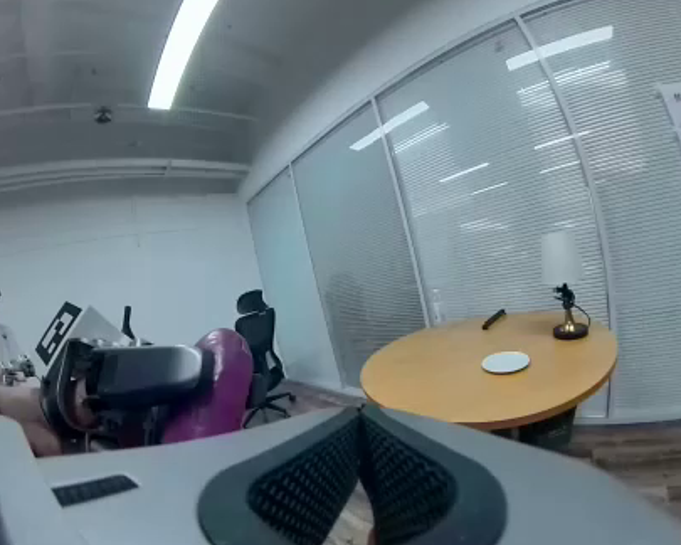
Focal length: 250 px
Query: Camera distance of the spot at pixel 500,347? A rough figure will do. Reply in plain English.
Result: It's roughly 0.8m from the lens.
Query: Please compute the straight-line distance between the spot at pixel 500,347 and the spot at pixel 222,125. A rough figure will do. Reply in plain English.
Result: About 3.8m apart.
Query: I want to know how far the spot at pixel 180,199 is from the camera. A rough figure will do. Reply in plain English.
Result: I'd say 2.8m.
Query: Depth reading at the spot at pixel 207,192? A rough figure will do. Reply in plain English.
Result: Close to 3.0m.
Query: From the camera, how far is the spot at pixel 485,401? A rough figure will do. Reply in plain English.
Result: Roughly 0.5m.
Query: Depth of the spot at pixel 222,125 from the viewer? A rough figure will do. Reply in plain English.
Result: About 3.0m.
